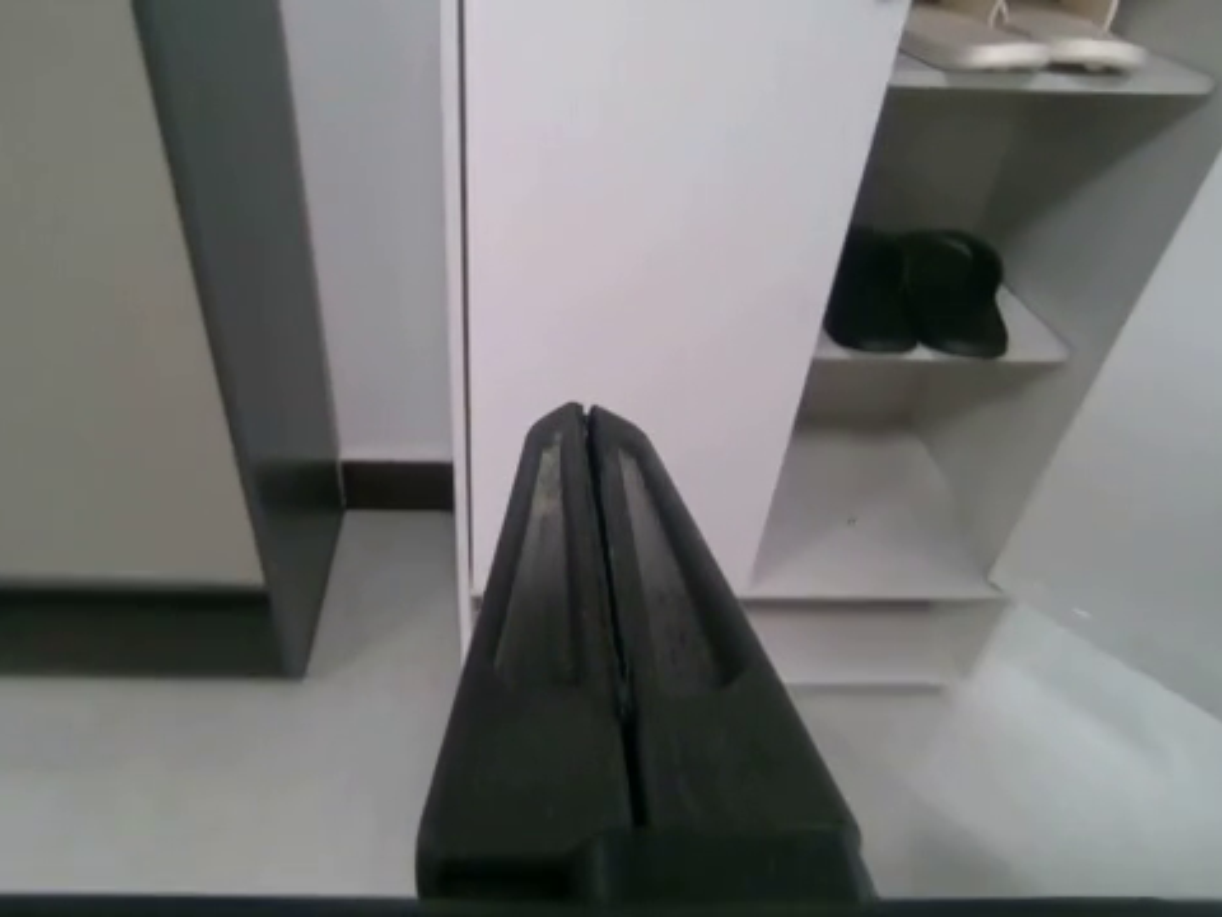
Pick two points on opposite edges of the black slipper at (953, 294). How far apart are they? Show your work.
True size ≈ 7.1 cm
Endpoints: (904, 297), (993, 293)
Size in the image = sqrt((993 - 904)^2 + (297 - 293)^2) = 89 px
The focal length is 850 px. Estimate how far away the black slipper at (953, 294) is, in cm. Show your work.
Depth = focal length * true size / size in the image = 850 * 7.1 / 89 = 67.8 cm
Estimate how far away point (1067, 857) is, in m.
0.706
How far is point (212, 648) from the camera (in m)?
0.778
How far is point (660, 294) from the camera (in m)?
0.545
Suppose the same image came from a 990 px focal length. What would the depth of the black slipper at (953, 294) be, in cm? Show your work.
Depth = focal length * true size / size in the image = 990 * 7.1 / 89 = 79.0 cm
